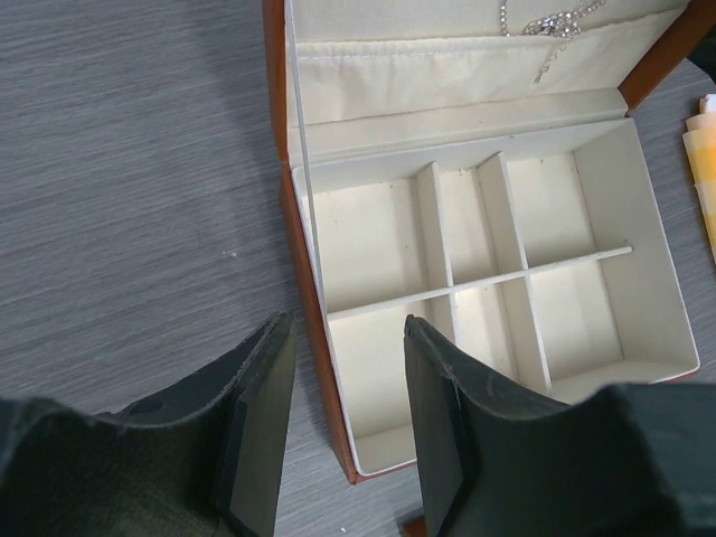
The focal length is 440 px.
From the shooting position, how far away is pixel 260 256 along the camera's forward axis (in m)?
0.283

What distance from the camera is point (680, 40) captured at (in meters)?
0.240

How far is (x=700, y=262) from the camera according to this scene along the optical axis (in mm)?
352

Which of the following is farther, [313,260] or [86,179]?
[86,179]

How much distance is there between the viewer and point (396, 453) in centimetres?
24.2

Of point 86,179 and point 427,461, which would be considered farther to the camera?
point 86,179

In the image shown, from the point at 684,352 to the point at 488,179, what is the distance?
168 mm

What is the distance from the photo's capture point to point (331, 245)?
288 millimetres

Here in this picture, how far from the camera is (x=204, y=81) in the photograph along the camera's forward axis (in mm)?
288

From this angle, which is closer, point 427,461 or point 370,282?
point 427,461

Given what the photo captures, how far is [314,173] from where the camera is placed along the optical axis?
247 mm

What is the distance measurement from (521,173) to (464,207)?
5.4 centimetres

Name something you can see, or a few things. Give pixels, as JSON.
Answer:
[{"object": "thin silver chain", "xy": [548, 24]}]

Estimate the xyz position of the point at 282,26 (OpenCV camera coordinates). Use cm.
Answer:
(-2.8, -8.9, 15.8)

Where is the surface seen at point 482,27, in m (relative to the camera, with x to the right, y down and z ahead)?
(0.058, -0.114, 0.204)

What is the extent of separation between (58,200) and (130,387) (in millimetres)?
121

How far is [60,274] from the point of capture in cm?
25.8

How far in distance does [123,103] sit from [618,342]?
37.8cm
